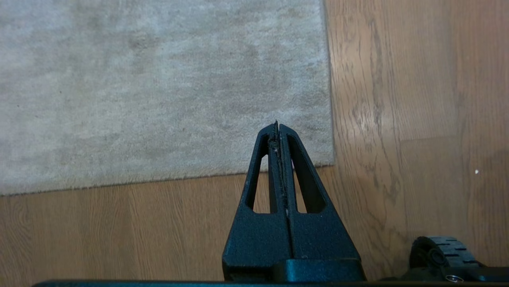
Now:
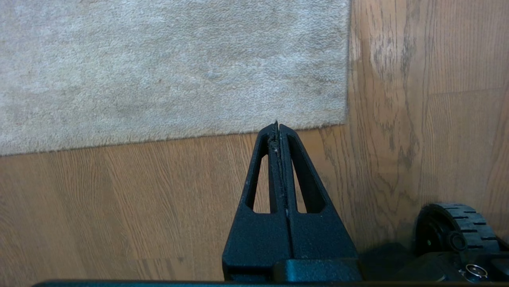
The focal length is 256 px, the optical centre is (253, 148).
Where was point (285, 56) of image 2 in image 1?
[283, 110]
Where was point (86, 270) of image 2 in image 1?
out of view
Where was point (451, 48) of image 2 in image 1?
[411, 105]
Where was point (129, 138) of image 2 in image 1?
[152, 177]
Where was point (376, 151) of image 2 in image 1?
[363, 189]
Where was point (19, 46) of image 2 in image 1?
[79, 103]
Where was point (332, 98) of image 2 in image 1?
[321, 142]
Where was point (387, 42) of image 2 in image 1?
[361, 101]
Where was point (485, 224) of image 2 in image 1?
[465, 249]
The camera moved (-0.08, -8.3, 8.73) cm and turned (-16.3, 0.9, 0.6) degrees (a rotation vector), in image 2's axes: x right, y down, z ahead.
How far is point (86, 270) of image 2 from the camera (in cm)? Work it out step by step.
Same point in image 1: out of view, so can't triangulate
Estimated depth ≈ 64.2 cm
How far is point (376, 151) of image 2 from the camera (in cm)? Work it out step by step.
Same point in image 1: (363, 189)
Lens distortion: small
Without the rotation = (363, 189) rotated by (16.3, -0.9, -0.6) degrees = (358, 115)
Parallax in y = 115 − 151 = -36 px
Pixels from centre = 115 − 148 = -33 px
Depth = (focal length × move down − pixels from centre × move ahead) ÷ parallax = (256 × (-8.3) − (-33) × 8.73) ÷ (-36) = (-2124.8 − (-288.09)) ÷ (-36) = -1836.71 ÷ (-36) = 51.0 cm
